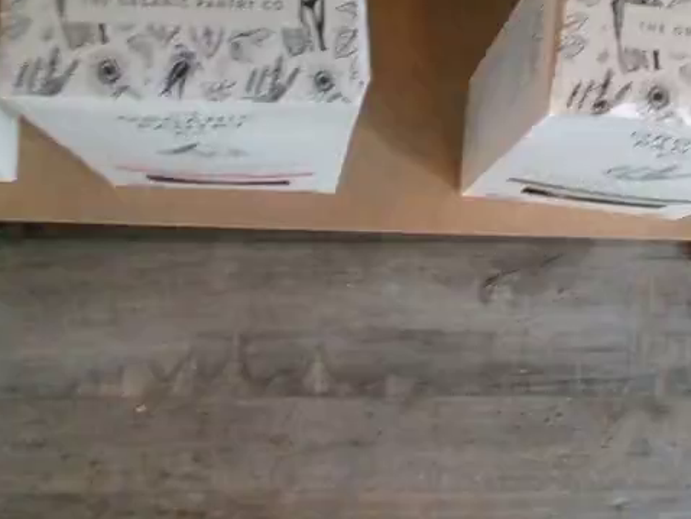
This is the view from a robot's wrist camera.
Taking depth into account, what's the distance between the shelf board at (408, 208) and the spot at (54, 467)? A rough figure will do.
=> 26 centimeters
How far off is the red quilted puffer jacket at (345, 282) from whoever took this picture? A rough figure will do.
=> no red quilted puffer jacket visible
